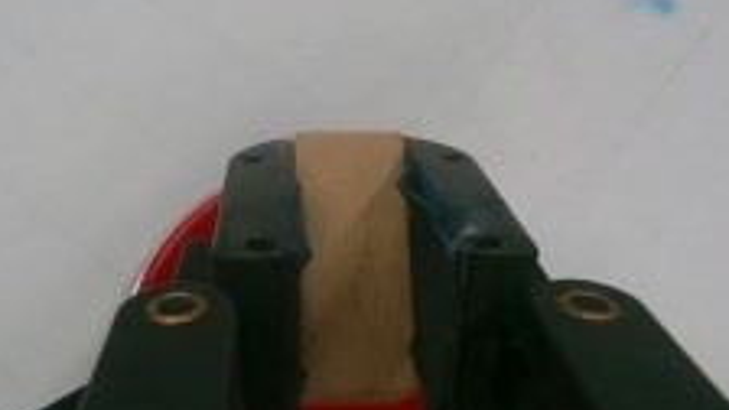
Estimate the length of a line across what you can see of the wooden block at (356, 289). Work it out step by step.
Real size ≈ 3.9 cm
Edges: (348, 135), (363, 405)
Size in pixels = √((363 - 348)² + (405 - 135)²) = 270 px
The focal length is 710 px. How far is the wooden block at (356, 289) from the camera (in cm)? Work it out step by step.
Depth = focal length × real size / size in pixels = 710 × 3.9 / 270 = 10.3 cm
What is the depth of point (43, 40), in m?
0.180
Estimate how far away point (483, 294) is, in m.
0.082
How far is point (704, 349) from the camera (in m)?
0.143
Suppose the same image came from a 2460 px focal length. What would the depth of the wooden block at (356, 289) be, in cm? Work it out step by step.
Depth = focal length × real size / size in pixels = 2460 × 3.9 / 270 = 35.5 cm
